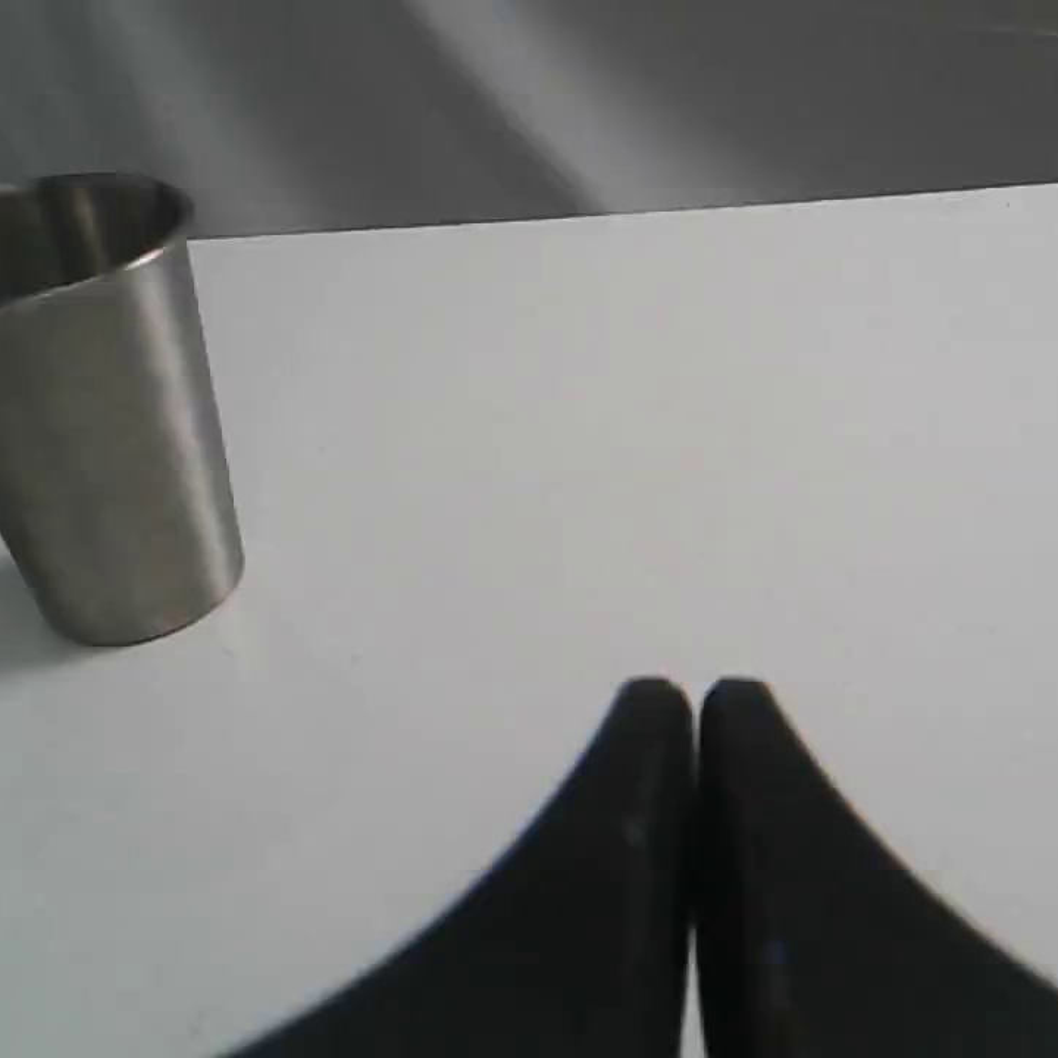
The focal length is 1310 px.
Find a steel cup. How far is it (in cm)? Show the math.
Pixel: (72, 426)
Endpoints: (6, 185), (78, 642)
Apparent size = √((78 - 6)² + (642 - 185)²) = 463 px
Actual size ≈ 13.8 cm
Depth = focal length × actual size / apparent size = 1310 × 13.8 / 463 = 39.0 cm
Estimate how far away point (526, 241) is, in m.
0.676
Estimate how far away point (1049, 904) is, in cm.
32.4
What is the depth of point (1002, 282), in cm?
62.9
